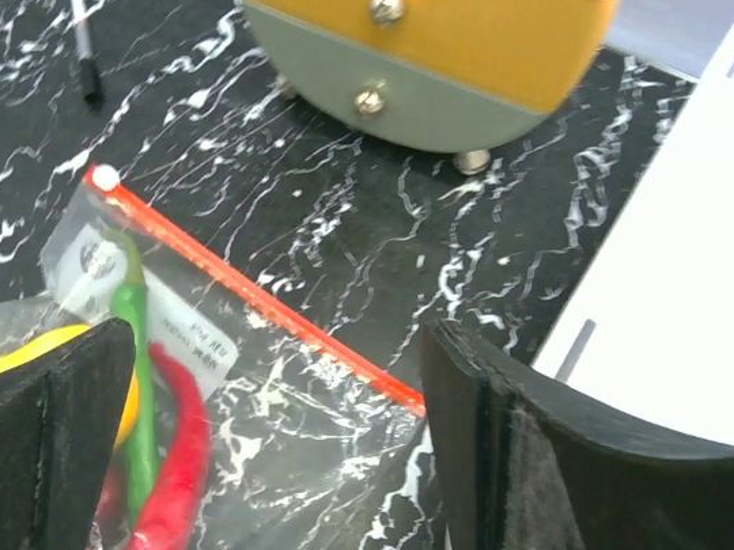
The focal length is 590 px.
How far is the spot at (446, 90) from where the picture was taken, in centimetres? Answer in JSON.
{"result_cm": 37.3}
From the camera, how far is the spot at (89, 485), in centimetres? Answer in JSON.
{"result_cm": 11.3}
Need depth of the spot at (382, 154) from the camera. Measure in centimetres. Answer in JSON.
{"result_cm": 45.5}
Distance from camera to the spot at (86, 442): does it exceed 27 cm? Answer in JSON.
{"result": false}
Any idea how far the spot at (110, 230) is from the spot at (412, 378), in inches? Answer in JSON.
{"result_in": 9.0}
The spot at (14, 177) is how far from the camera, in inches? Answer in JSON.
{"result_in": 16.0}
